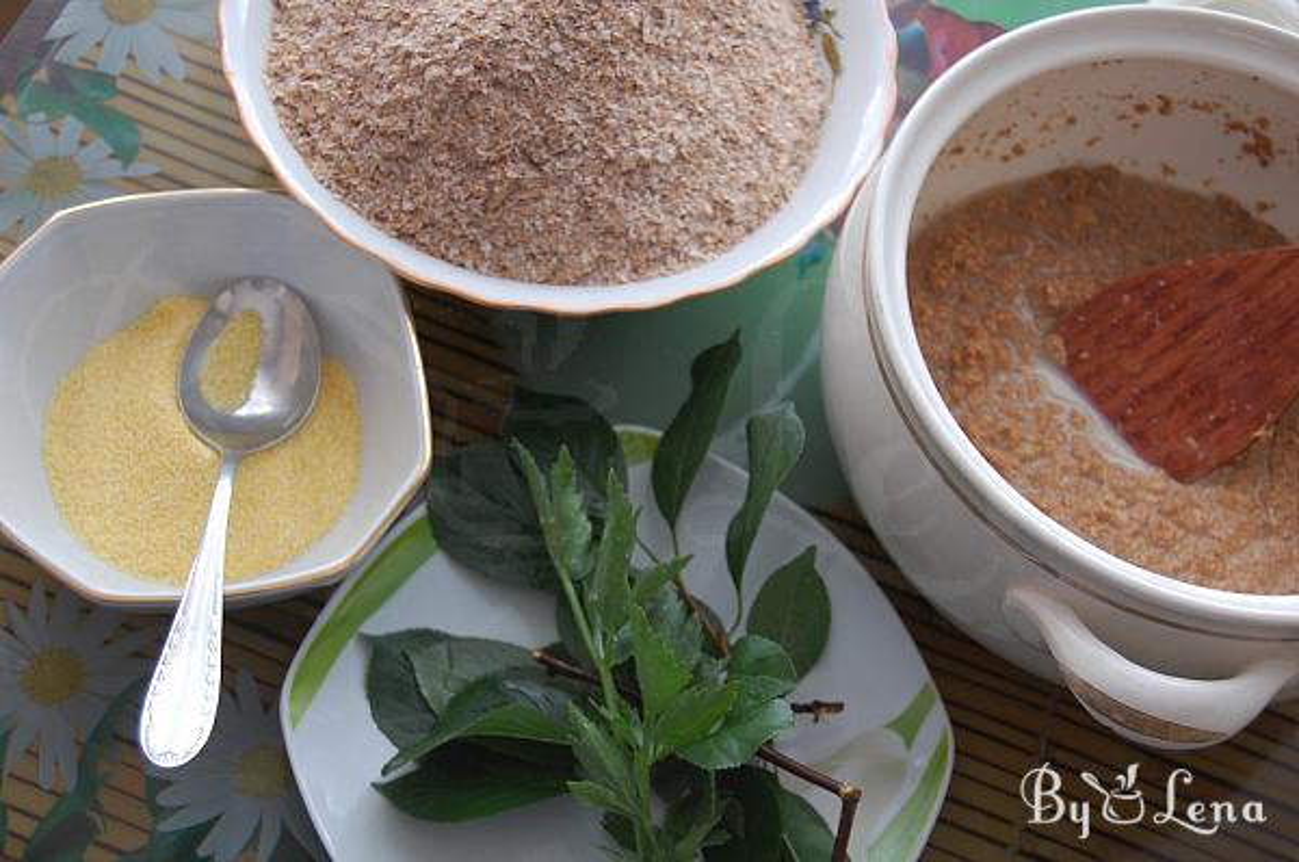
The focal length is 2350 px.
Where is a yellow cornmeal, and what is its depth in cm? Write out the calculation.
Location: (174, 468)
Edge pixels: (46, 423), (353, 490)
Size in the image = √((353 - 46)² + (490 - 423)²) = 314 px
Real size ≈ 10.2 cm
Depth = focal length × real size / size in the image = 2350 × 10.2 / 314 = 76.3 cm
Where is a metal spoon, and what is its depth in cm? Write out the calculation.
Location: (232, 440)
Edge pixels: (163, 765), (276, 284)
Size in the image = √((276 - 163)² + (765 - 284)²) = 494 px
Real size ≈ 16.1 cm
Depth = focal length × real size / size in the image = 2350 × 16.1 / 494 = 76.6 cm
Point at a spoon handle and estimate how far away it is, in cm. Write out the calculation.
Location: (191, 648)
Edge pixels: (167, 767), (232, 455)
Size in the image = √((232 - 167)² + (767 - 455)²) = 319 px
Real size ≈ 9.7 cm
Depth = focal length × real size / size in the image = 2350 × 9.7 / 319 = 71.5 cm
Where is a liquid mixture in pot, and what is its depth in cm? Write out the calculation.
Location: (1035, 401)
Edge pixels: (979, 198), (1248, 592)
Size in the image = √((1248 - 979)² + (592 - 198)²) = 477 px
Real size ≈ 15.5 cm
Depth = focal length × real size / size in the image = 2350 × 15.5 / 477 = 76.4 cm
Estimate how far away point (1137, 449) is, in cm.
76.2
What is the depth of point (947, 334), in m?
0.762
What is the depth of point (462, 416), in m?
0.791
